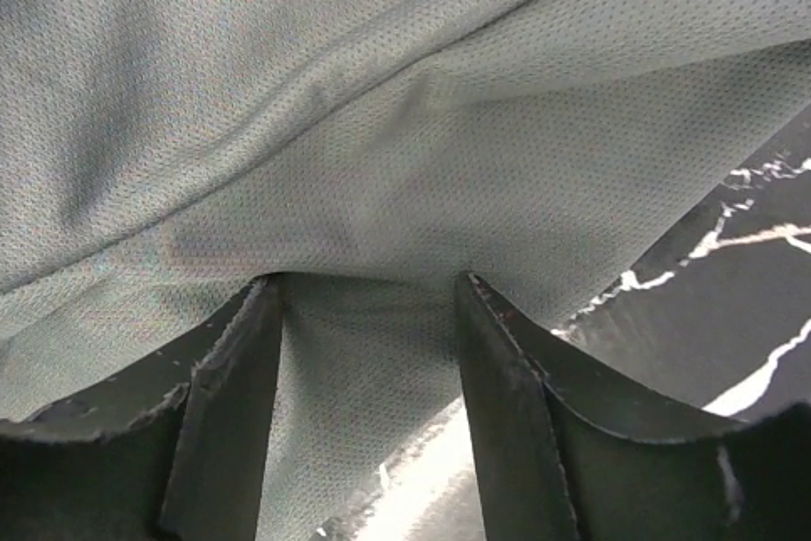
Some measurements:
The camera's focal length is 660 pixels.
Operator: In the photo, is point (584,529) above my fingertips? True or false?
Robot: False.
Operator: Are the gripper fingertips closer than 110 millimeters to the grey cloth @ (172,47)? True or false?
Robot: True.
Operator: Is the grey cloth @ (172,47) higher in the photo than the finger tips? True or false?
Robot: True.
